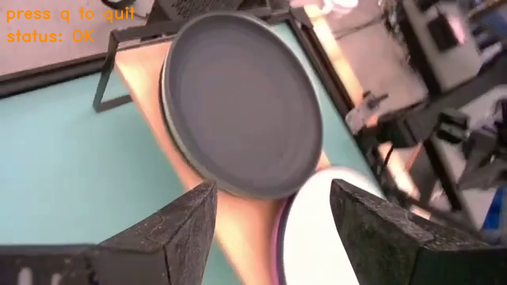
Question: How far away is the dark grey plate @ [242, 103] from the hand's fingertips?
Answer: Approx. 19.8 cm

